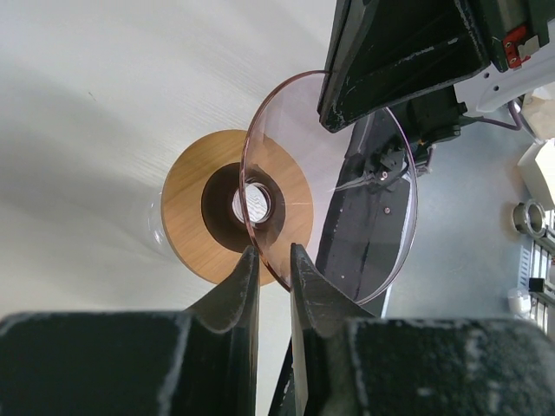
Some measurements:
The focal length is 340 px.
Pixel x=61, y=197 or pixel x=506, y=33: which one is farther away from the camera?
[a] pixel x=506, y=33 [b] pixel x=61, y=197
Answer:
[b] pixel x=61, y=197
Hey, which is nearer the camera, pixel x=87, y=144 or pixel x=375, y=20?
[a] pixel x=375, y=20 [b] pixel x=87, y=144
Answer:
[a] pixel x=375, y=20
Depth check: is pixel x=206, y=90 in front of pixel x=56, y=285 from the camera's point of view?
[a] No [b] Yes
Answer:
[a] No
